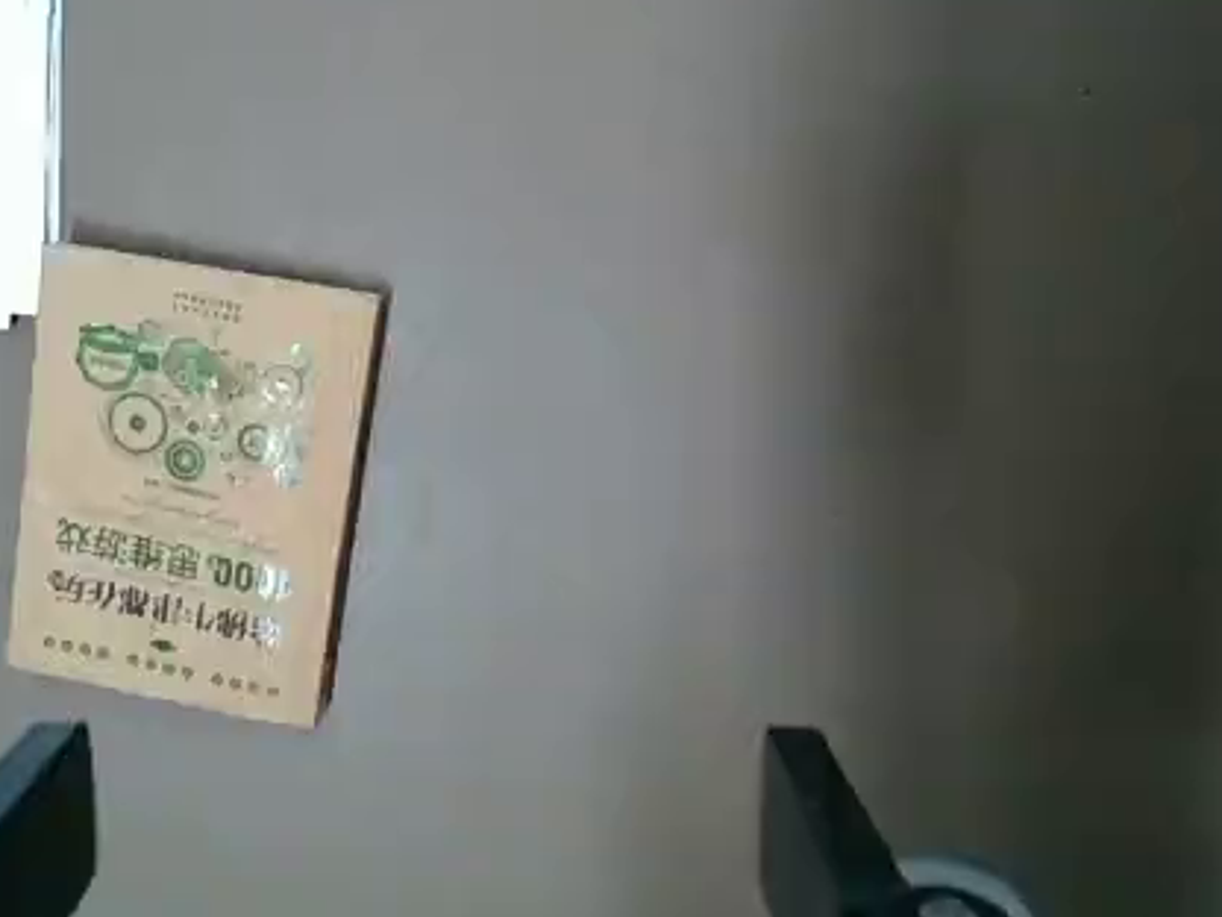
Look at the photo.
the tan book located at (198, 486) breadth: 6.9 inches
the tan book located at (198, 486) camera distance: 22.9 inches
